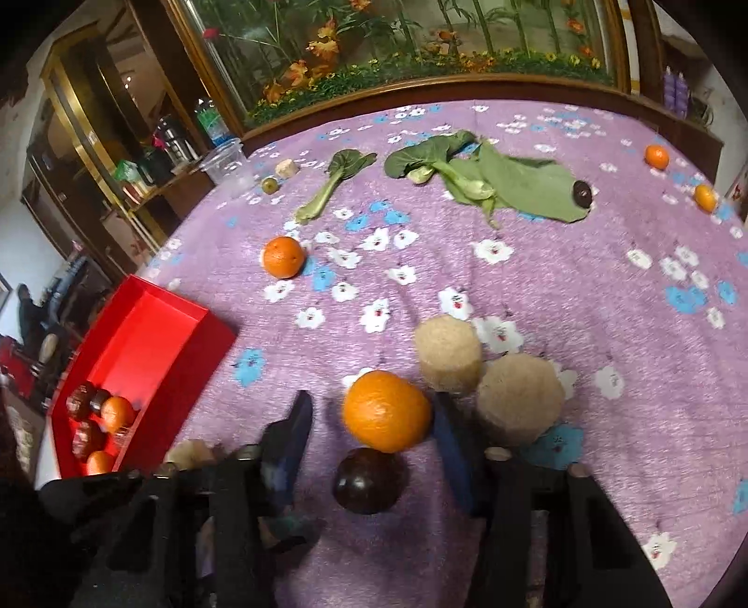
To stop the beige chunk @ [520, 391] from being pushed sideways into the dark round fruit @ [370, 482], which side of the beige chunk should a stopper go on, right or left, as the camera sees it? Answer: left
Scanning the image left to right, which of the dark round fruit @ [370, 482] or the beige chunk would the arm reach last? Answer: the beige chunk
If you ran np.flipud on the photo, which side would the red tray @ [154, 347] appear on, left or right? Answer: left
